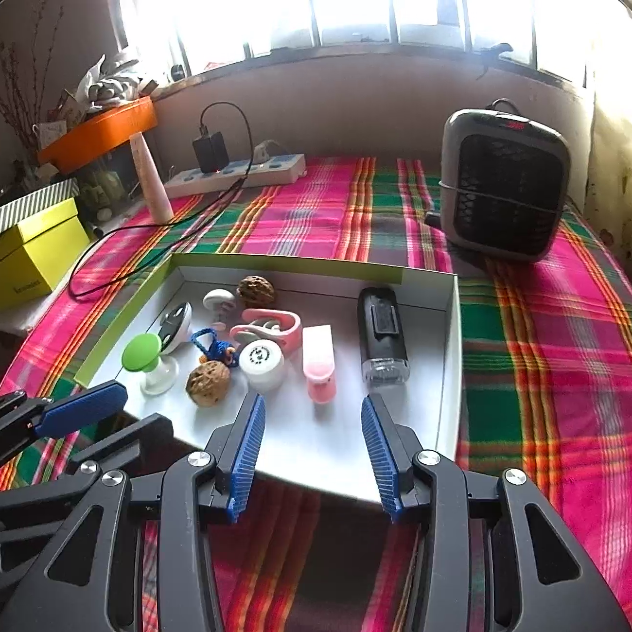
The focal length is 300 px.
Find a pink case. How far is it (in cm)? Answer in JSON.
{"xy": [319, 362], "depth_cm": 16.4}
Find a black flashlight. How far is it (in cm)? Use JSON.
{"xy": [383, 335], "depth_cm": 17.2}
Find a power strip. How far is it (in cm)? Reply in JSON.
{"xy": [235, 175], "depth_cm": 41.3}
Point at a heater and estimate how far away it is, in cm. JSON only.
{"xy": [504, 184], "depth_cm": 18.4}
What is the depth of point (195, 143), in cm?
40.0
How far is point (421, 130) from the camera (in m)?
0.429
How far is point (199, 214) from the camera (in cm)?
38.7
